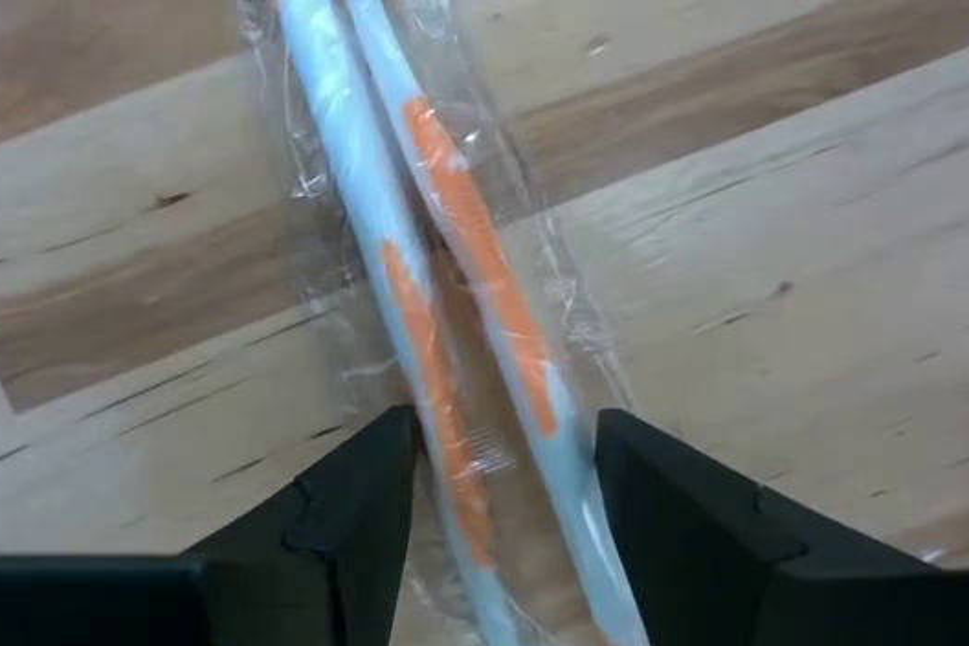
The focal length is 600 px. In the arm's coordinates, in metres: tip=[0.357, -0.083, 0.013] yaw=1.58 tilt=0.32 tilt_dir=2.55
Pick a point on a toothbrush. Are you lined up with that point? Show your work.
Toothbrush: pixel (555, 424)
Spot straight below the gripper: (496, 434)
Gap right in the image ~ 0.010 m
Gap up in the image ~ 0.003 m
Image right, in the arm's axes = (cos(yaw), sin(yaw)) = (cos(1.58), sin(1.58)) = (-0.009, 1.000)
Image up, in the arm's axes = (-sin(yaw), cos(yaw)) = (-1.000, -0.009)
Move = gap right * image right + gap up * image up = 0.010 * (-0.009, 1.000) + 0.003 * (-1.000, -0.009) = (-0.003, 0.010) m
Target = tip + move = (0.357, -0.083) + (-0.003, 0.010) = (0.354, -0.073) m
Distance to move = sqrt((-0.003)**2 + 0.010**2) = 0.010 m
Lined up (within 0.02 m)? 0.010 < 0.02, so yes
